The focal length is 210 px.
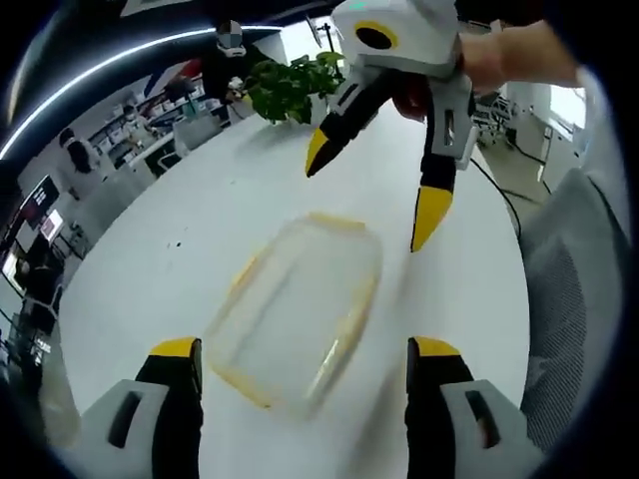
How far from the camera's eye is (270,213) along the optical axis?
0.369m

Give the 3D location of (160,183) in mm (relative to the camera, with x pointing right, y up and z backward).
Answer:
(-674, 256, -714)

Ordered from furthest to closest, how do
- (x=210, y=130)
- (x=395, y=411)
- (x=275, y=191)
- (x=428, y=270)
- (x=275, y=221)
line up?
(x=210, y=130)
(x=275, y=191)
(x=275, y=221)
(x=428, y=270)
(x=395, y=411)

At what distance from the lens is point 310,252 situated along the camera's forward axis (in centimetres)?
28.9

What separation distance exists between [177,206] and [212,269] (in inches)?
12.78

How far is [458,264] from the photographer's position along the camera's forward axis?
0.743 feet

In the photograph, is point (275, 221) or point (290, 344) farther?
point (275, 221)

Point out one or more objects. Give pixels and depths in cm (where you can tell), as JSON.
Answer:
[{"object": "white counter", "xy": [200, 210], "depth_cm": 43.9}, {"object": "potted plant", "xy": [295, 86], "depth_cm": 50.7}, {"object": "grey chair", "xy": [579, 299]}]

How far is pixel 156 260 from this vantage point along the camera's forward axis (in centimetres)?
35.2

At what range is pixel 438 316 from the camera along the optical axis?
7.57 inches

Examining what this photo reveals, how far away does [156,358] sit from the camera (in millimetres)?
65

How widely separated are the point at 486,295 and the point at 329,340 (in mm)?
197

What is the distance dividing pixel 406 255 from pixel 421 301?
0.067m

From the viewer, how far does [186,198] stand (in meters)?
0.511

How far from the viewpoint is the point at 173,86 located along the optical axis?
234.8cm

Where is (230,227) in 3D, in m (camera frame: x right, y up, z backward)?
(-0.156, 0.027, -0.367)

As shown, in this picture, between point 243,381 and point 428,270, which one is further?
point 428,270

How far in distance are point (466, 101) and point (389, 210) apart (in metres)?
0.234
